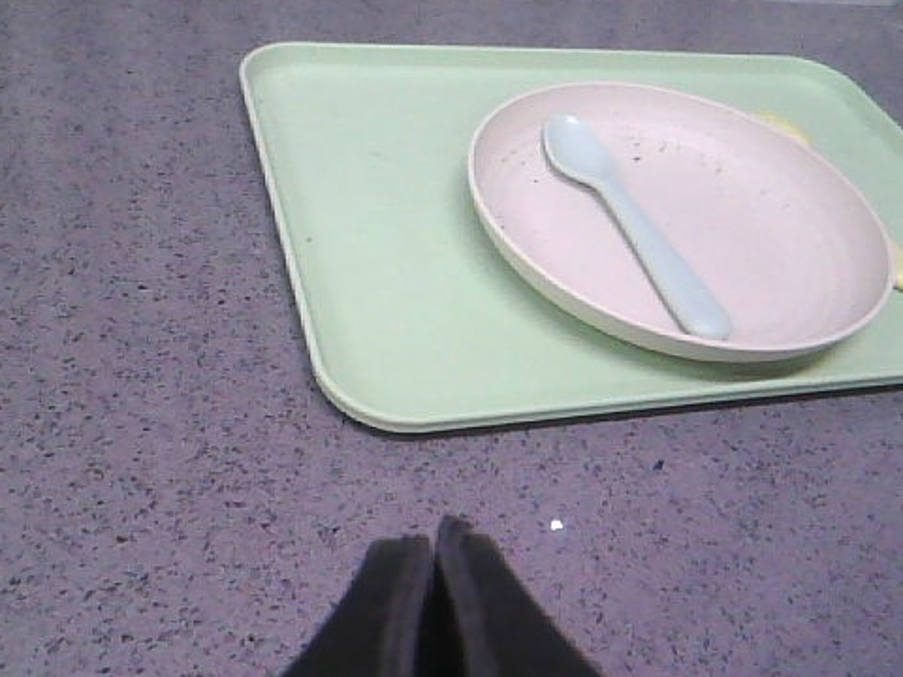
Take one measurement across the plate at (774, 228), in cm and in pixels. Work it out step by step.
Actual size: about 19.3 cm
Edges: (469, 154), (889, 294)
Size in the image = sqrt((889 - 469)^2 + (294 - 154)^2) = 443 px
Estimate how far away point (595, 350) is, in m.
0.38
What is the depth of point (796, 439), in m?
0.37
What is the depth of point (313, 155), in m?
0.44
